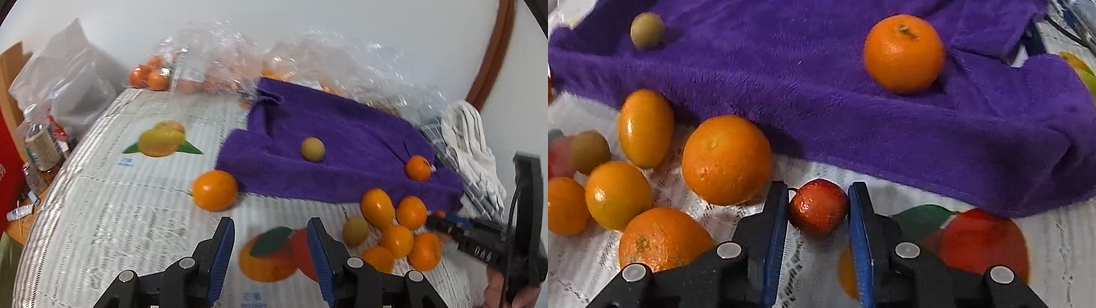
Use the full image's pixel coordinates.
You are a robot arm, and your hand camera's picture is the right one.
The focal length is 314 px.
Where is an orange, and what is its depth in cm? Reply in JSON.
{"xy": [903, 54], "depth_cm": 14.2}
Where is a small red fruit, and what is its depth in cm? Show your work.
Position in the image: (818, 212)
Endpoints: (805, 234), (831, 182)
Span in pixels = sqrt((831 - 805)**2 + (234 - 182)**2) = 58 px
Actual span ~ 2.1 cm
Depth = focal length * actual span / span in pixels = 314 * 2.1 / 58 = 11.4 cm
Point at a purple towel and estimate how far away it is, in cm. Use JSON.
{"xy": [812, 51], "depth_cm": 19.2}
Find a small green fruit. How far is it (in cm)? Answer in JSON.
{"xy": [647, 30], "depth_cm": 19.7}
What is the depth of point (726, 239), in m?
0.12
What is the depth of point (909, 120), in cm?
11.6
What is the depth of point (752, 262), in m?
0.07
